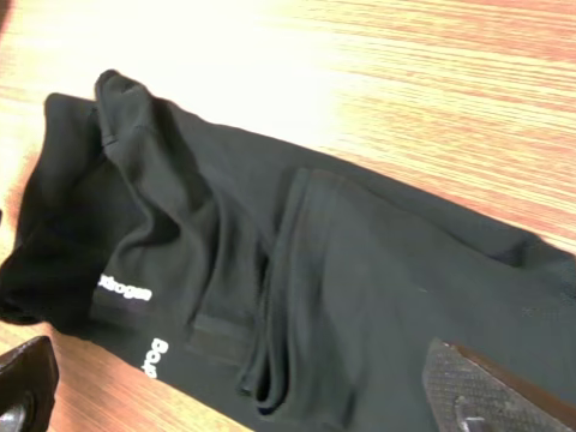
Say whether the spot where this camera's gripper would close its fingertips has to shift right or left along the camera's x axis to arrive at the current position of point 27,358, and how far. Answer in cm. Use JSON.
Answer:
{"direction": "left", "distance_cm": 4.5}

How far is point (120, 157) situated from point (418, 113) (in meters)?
0.195

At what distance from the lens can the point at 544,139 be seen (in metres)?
0.229

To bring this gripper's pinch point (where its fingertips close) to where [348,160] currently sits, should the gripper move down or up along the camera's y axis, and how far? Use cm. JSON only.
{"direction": "up", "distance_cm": 7.1}

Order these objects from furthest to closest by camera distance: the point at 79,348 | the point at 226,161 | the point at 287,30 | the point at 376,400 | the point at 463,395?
the point at 79,348 → the point at 287,30 → the point at 226,161 → the point at 376,400 → the point at 463,395

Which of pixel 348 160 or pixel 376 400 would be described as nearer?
pixel 376 400

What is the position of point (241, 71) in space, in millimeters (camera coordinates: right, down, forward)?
(-35, -108, 287)

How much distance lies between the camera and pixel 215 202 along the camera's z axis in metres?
0.253

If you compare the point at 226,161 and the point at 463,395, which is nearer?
the point at 463,395

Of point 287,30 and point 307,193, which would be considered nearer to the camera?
point 307,193

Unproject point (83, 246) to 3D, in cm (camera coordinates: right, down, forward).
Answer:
(-15.8, 2.4, 28.6)

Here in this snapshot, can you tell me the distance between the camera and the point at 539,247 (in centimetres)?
21.9

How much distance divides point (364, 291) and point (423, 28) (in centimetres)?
16.9

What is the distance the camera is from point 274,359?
209 mm

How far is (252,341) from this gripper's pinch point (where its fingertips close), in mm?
127

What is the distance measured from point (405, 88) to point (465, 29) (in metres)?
0.048

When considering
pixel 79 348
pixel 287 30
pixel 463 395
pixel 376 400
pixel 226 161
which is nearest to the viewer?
pixel 463 395

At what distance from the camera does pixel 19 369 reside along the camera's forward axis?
0.074 meters

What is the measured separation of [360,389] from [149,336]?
0.149 meters

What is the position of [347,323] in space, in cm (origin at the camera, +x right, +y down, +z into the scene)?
(3.2, 6.0, 22.0)

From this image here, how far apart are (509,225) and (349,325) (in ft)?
0.342

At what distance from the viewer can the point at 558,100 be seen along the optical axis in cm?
22.8

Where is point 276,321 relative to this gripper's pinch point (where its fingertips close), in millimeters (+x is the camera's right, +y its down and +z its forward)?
(3, 23, 121)

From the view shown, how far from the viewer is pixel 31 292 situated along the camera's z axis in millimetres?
278

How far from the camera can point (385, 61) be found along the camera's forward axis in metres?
0.257

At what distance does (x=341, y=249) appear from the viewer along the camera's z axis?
221 mm

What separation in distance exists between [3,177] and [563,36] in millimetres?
452
